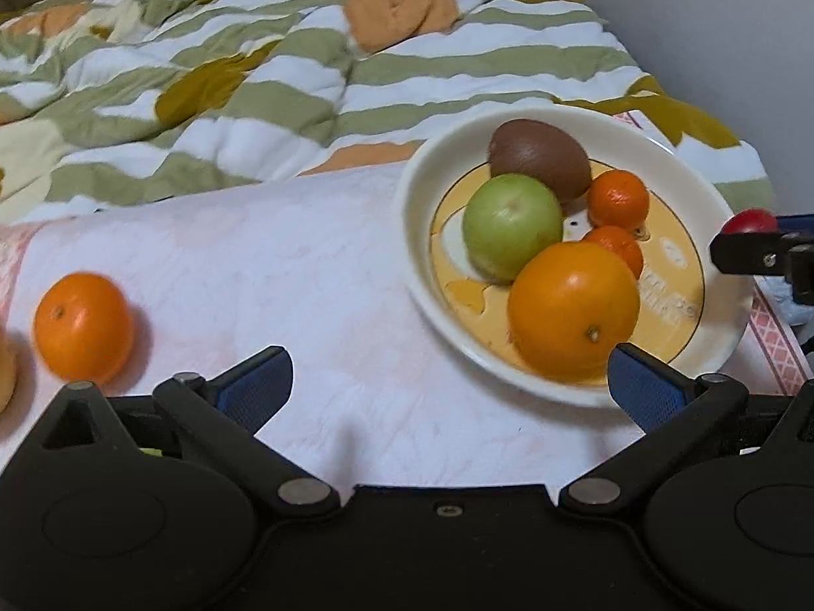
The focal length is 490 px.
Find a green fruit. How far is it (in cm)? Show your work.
Pixel: (514, 217)
Endpoints: (468, 255), (550, 189)
Apparent size = sqrt((550 - 468)^2 + (255 - 189)^2) = 105 px
Actual size: about 5.1 cm
Depth = focal length * actual size / apparent size = 490 * 5.1 / 105 = 23.8 cm
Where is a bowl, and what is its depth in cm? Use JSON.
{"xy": [693, 309], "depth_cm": 25.2}
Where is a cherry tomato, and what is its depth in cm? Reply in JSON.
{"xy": [759, 217], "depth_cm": 19.8}
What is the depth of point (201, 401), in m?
0.09
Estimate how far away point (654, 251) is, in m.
0.28
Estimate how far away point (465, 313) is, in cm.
24.1
